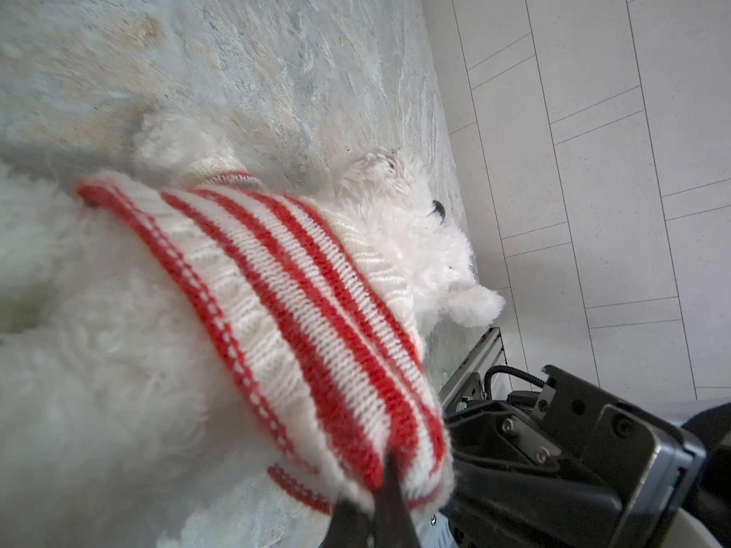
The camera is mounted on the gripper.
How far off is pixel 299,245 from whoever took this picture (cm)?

about 10 centimetres

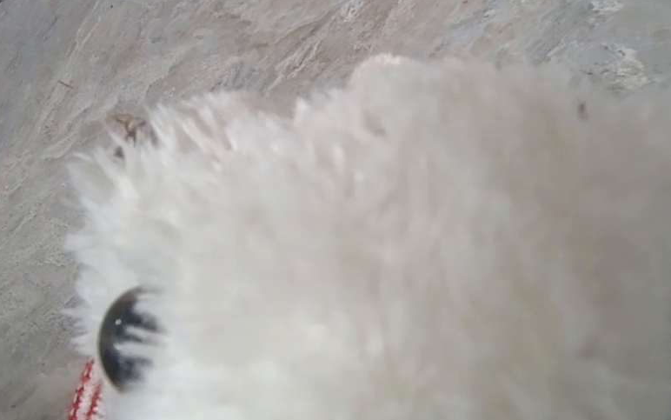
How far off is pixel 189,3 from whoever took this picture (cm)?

about 53 centimetres

